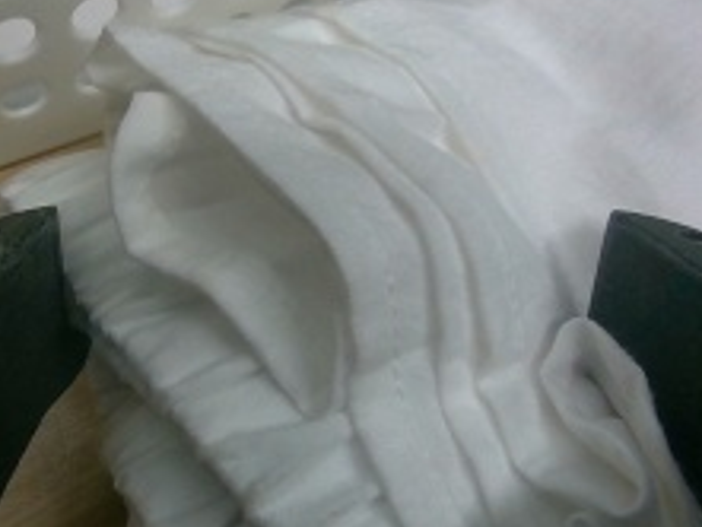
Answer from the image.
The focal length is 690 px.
The spot at pixel (115, 4) further away than the spot at pixel (503, 423)? Answer yes or no.
yes

how far past the folded white cloth @ (478, 230) is the spot at pixel (551, 115), depth-wise
Tell me briefly.
Around 3.8 centimeters deeper.

Depth to the spot at pixel (681, 490), please. Tell me briefly.
The spot at pixel (681, 490) sits about 8.5 centimeters away.

From where this photo was taken, how far away is the spot at pixel (258, 461)? Tell me briefly.
Somewhere near 7.9 centimeters.

How far into the scene is the spot at pixel (490, 204), counting from the camera? Tell me briefly.
The depth is 9.3 centimeters.

Distance, the folded white cloth @ (478, 230) to the spot at pixel (115, 4)? Tell me briefly.
About 6.8 centimeters.

The spot at pixel (185, 287) — depth? Tell me briefly.
The camera is 9.1 centimeters from the spot at pixel (185, 287).

What is the direct line distance between the spot at pixel (490, 204) and the spot at pixel (551, 115)? Tell me briefly.
Straight line: 4.4 centimeters.

